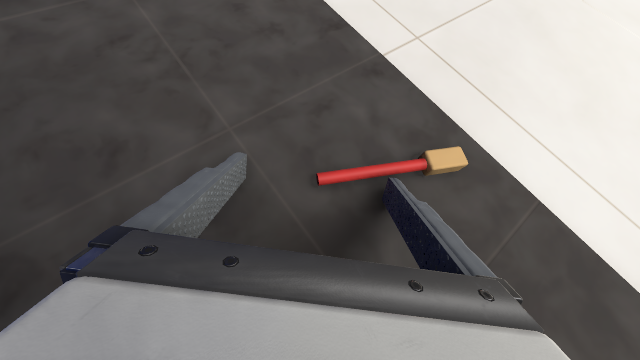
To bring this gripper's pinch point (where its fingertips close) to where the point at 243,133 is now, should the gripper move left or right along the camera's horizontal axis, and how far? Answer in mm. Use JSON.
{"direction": "left", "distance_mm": 74}

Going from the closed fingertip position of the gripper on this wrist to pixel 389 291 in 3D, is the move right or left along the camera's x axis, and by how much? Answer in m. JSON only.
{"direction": "right", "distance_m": 0.024}

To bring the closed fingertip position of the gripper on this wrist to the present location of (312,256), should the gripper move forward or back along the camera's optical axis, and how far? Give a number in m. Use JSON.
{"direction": "back", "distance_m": 0.132}

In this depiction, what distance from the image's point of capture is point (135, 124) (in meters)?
0.22

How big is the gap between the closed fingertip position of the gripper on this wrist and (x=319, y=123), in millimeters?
68

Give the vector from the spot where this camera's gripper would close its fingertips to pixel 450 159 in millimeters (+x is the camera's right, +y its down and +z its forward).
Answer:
(131, -18, 15)

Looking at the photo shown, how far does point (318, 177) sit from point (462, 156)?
0.15 metres

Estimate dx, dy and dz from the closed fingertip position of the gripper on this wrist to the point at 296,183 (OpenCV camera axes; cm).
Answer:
(-2.0, 0.5, 0.5)

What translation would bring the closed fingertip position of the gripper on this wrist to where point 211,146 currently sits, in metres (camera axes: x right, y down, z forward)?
(-0.101, -0.030, 0.009)

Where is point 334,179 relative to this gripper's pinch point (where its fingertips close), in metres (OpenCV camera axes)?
(0.016, 0.002, 0.000)

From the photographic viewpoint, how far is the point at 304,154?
0.742 feet

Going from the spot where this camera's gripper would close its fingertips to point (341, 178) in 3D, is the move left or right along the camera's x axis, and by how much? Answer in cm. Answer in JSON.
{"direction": "right", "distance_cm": 2.3}

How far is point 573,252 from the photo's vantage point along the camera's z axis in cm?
22.2

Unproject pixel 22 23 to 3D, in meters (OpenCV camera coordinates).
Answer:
(-0.322, -0.169, 0.245)

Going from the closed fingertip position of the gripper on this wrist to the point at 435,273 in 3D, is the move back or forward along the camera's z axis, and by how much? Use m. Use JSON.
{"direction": "back", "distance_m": 0.129}

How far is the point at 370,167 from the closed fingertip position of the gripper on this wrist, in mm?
52

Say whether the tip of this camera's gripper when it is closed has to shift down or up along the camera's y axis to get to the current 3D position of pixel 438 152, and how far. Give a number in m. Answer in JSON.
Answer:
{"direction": "up", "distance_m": 0.025}

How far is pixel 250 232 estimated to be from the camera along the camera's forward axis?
7.53 inches
